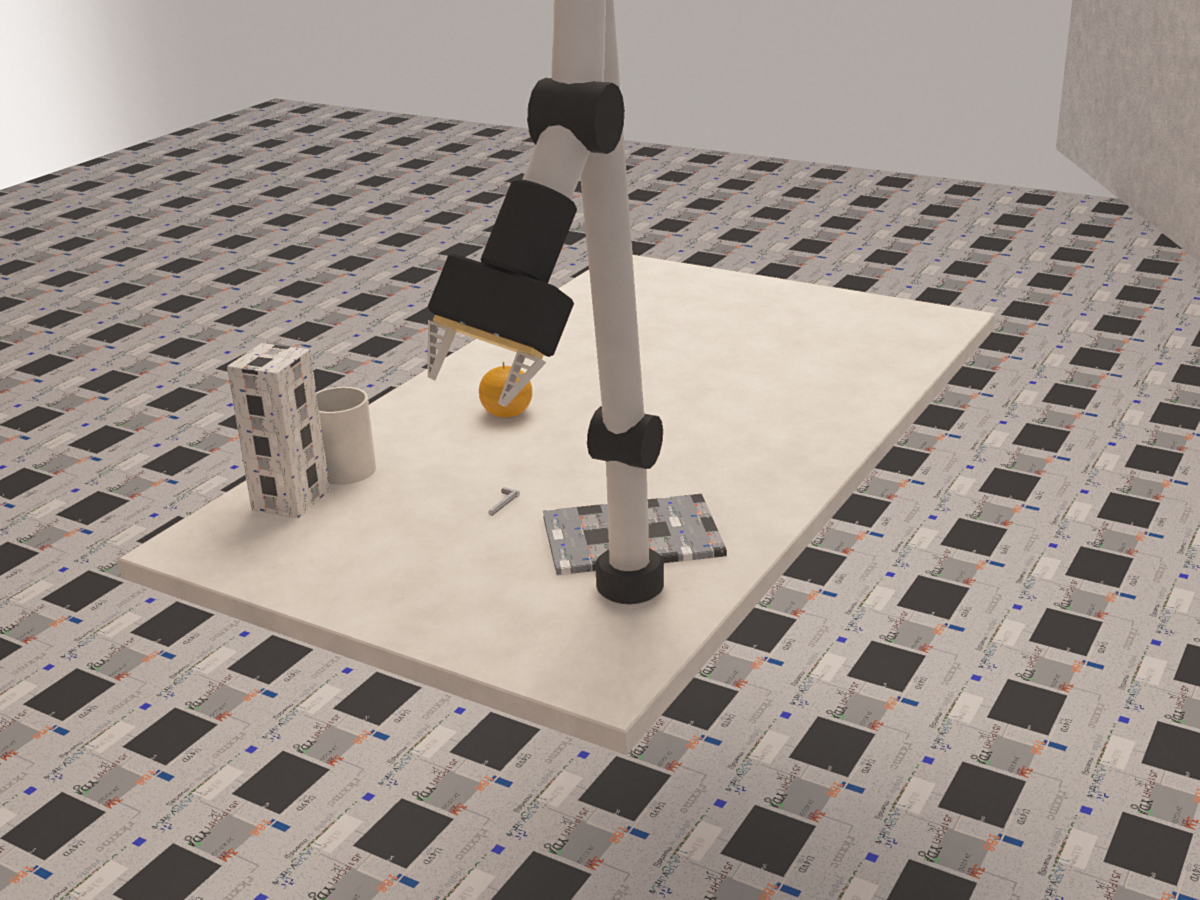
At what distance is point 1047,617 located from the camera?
311.4 centimetres

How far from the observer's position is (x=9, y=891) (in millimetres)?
2492

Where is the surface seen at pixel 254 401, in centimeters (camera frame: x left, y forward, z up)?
(40.7, 168.4, 5.7)

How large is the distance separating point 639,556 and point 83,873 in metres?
1.514

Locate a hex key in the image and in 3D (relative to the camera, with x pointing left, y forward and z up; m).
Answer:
(504,501), at (0.117, 1.747, -0.063)

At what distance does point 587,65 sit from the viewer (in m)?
1.173

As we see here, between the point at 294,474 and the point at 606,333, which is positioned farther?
the point at 294,474

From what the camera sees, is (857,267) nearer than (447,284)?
No

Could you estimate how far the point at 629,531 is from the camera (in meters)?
1.519

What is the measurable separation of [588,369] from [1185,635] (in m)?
1.649

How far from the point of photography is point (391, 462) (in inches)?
73.43

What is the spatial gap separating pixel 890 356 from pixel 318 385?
259.0cm

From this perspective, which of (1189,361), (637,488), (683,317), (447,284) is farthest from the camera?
(1189,361)

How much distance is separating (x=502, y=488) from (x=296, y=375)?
0.941ft

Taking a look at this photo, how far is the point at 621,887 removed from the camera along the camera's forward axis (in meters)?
2.446

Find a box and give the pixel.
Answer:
[279, 429]

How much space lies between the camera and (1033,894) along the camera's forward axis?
239.6 centimetres

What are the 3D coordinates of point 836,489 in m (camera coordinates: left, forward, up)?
(-0.291, 1.756, -0.049)

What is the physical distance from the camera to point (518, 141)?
6.768 meters
